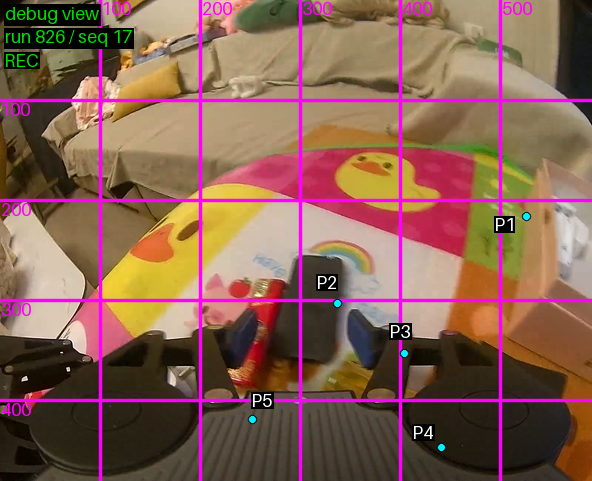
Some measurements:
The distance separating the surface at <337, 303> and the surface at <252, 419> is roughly 0.142 meters.
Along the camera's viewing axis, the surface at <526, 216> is 0.222 meters out.
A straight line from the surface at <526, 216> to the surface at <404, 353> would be 0.268 meters long.
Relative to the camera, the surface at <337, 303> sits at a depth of 0.186 meters.
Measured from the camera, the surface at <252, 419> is 0.048 meters away.
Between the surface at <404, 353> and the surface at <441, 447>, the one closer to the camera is the surface at <441, 447>.
